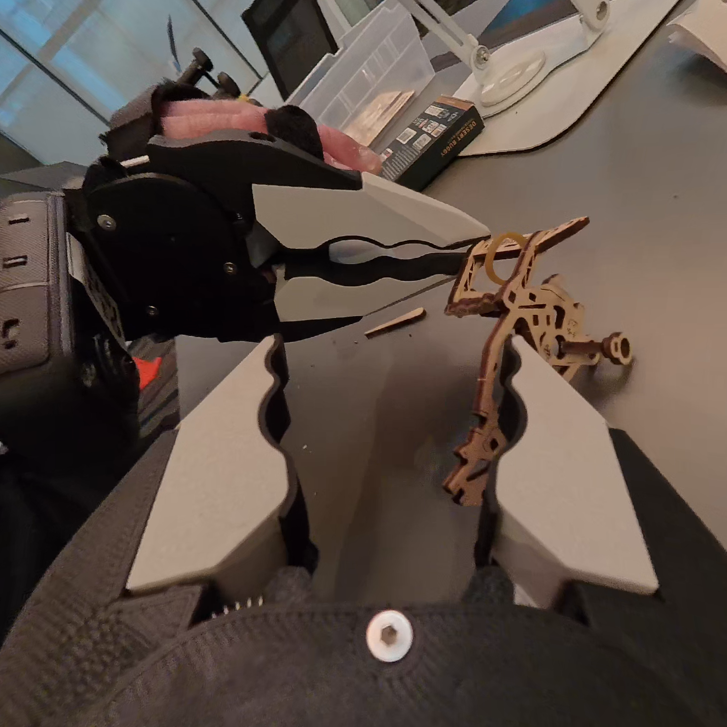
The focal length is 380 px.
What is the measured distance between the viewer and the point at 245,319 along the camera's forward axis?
0.602 ft

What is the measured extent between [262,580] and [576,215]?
234mm

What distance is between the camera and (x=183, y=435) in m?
0.089

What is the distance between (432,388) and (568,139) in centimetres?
20.0

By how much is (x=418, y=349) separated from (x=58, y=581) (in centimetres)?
20.1

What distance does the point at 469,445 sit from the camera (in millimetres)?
124

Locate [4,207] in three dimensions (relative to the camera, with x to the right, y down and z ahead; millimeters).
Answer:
(-124, -54, 147)

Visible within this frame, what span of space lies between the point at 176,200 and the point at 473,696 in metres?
0.159

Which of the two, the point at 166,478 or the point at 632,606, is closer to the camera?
the point at 632,606

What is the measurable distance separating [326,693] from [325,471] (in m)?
0.197

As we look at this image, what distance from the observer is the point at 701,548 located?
0.193 feet

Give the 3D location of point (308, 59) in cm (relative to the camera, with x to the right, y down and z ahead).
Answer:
(-20.1, -117.7, 154.0)

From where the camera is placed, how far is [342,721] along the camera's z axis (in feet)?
0.138

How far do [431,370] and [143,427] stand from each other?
3104 millimetres

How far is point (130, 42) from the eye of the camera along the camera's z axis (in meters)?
4.131

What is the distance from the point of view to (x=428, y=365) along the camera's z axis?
227 mm

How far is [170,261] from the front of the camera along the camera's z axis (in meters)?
0.159

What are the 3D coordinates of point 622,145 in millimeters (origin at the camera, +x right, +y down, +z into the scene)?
(154, -129, 217)

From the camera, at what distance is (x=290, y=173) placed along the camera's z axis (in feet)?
0.469
